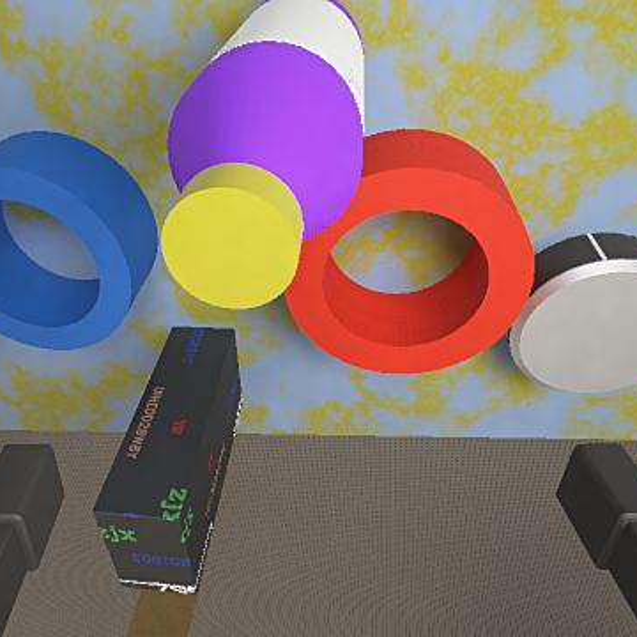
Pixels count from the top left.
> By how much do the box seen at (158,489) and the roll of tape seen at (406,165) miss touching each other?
60 millimetres
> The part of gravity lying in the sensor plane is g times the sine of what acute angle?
37°
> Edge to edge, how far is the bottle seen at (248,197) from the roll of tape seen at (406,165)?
17 millimetres
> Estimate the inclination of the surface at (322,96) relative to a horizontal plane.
66°
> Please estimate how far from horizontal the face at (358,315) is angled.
90°
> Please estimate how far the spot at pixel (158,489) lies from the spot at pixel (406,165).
180 millimetres
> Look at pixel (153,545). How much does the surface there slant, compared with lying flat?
0°
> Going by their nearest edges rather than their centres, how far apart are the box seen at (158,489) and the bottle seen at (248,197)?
134 millimetres
